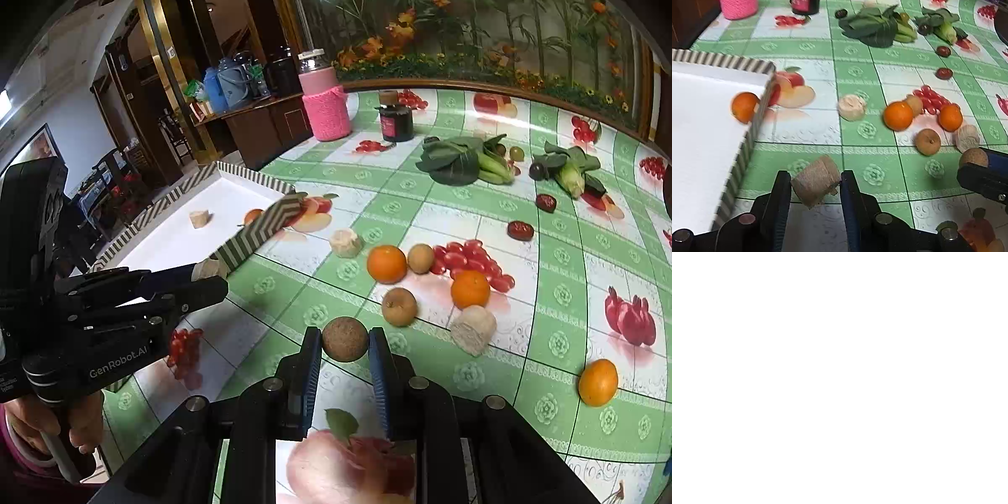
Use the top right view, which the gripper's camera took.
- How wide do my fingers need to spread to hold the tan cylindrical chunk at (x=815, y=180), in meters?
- 0.026 meters
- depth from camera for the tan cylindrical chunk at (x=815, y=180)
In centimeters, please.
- 10.9 centimeters
